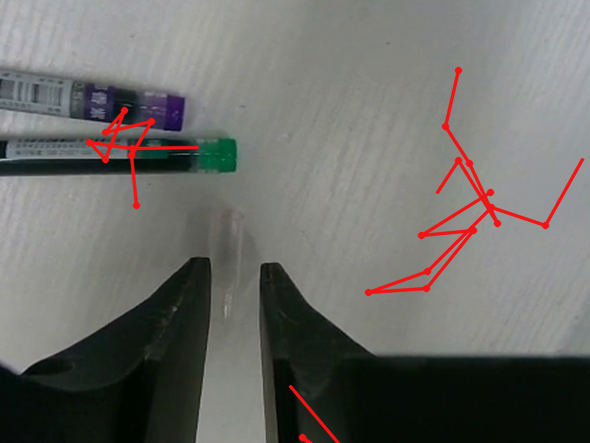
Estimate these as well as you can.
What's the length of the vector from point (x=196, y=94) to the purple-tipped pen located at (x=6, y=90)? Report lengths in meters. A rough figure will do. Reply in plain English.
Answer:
The Euclidean distance from point (x=196, y=94) to the purple-tipped pen located at (x=6, y=90) measures 0.05 meters.
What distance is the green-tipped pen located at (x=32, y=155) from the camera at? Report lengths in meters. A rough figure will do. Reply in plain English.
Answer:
The green-tipped pen located at (x=32, y=155) appears at a camera distance of 0.12 meters.
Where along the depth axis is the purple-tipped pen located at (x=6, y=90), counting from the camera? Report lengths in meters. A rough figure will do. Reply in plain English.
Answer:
The z-distance from the camera to the purple-tipped pen located at (x=6, y=90) is 0.12 meters.
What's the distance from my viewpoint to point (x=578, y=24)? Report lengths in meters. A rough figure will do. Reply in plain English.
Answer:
Point (x=578, y=24) lies at roughly 0.16 meters from the camera.
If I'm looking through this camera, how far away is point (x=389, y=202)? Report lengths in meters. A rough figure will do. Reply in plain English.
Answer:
In this image, the depth of point (x=389, y=202) is roughly 0.16 meters.
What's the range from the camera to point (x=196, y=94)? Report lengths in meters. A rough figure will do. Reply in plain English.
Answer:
Point (x=196, y=94) lies at roughly 0.14 meters from the camera.
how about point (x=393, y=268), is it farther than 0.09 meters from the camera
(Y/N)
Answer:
Y
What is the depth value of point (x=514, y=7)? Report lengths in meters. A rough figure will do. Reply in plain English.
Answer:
Looking through the camera, point (x=514, y=7) is about 0.15 meters away.
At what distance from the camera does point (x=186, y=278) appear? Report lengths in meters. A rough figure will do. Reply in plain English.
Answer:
The distance from the camera to point (x=186, y=278) is 0.13 meters.
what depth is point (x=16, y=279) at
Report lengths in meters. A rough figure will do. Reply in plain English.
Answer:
From where the picture was taken, point (x=16, y=279) is about 0.14 meters away.
